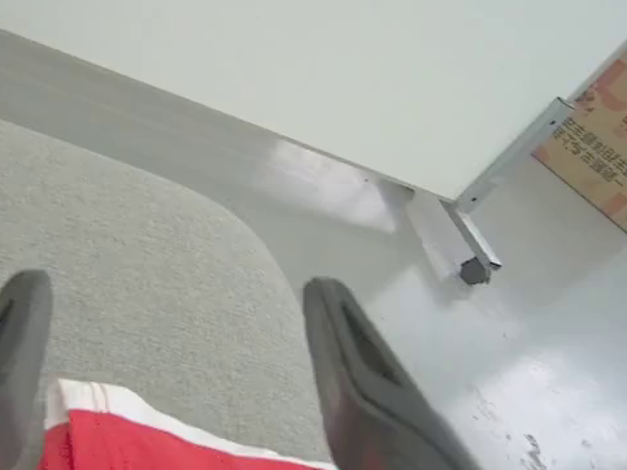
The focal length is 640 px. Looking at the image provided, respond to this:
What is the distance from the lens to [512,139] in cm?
138.2

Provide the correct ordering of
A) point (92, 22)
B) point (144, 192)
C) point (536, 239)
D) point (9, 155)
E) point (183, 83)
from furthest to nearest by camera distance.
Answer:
point (536, 239) > point (183, 83) > point (92, 22) > point (144, 192) > point (9, 155)

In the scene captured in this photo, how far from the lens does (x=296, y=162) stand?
1411 millimetres

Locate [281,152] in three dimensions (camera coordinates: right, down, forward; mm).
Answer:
(-68, -174, 1389)

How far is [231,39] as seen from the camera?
103.6 centimetres

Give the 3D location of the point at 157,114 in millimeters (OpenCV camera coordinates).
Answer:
(-288, -228, 1190)

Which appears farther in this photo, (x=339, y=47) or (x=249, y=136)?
(x=249, y=136)

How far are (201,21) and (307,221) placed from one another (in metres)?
0.45

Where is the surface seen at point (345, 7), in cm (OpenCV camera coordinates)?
(4.9, -36.0, 105.8)

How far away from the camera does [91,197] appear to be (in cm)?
35.0

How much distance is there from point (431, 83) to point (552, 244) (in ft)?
3.12

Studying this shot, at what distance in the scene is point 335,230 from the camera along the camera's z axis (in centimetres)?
132.8

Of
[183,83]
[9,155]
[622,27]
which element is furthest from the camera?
[622,27]

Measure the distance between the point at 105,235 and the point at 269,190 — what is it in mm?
952

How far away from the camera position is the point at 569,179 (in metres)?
2.56

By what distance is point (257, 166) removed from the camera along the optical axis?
1.31 metres

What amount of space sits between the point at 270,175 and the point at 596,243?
132.1cm

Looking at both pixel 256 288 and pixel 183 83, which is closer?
pixel 256 288

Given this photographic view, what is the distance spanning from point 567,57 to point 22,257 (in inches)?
46.70

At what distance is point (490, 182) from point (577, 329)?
0.47 metres

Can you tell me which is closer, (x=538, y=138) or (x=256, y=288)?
(x=256, y=288)

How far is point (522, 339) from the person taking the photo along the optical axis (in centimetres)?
149.3

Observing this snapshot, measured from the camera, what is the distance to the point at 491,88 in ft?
4.17
